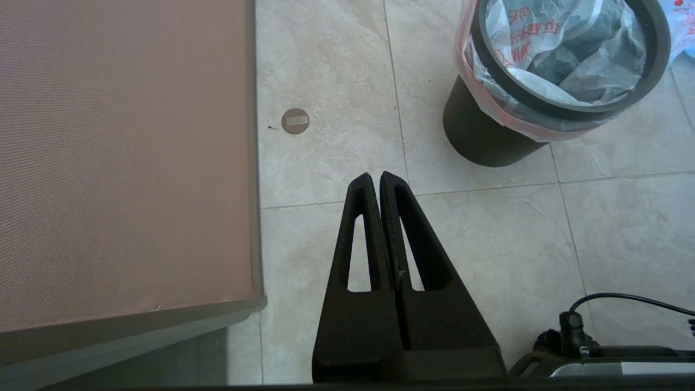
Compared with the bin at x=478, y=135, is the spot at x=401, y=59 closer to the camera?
No.

